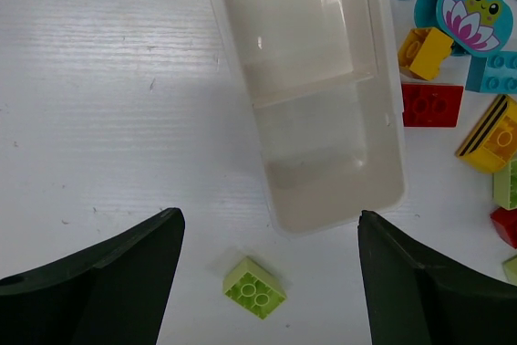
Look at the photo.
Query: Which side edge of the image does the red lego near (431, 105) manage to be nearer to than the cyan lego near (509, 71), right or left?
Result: left
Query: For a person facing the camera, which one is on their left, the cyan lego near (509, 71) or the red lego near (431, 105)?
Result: the cyan lego
